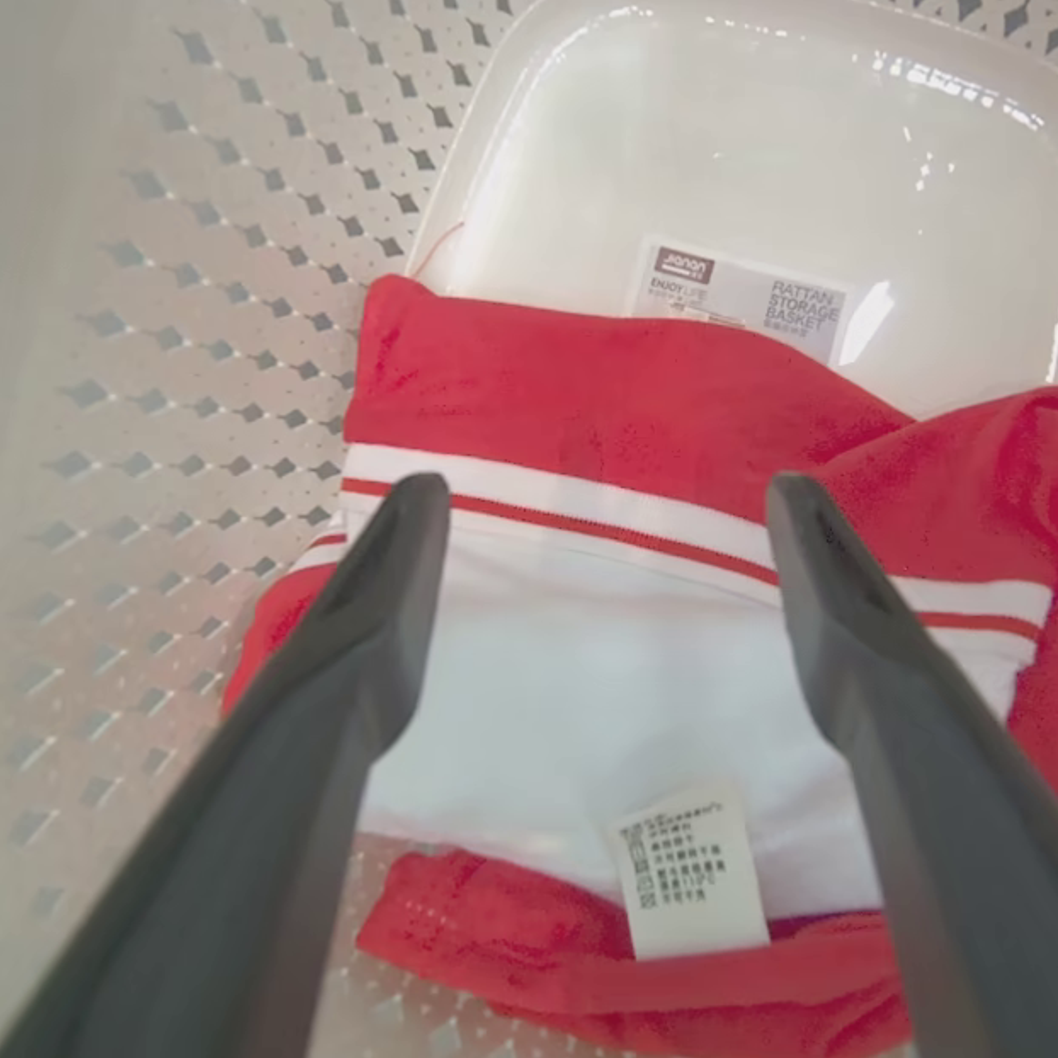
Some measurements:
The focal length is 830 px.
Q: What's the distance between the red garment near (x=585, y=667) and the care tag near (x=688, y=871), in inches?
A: Roughly 1.7 in.
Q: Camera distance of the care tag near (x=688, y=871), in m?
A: Roughly 0.160 m.
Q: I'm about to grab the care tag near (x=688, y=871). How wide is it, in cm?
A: Roughly 2.6 cm.
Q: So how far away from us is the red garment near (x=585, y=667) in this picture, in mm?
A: Roughly 170 mm.
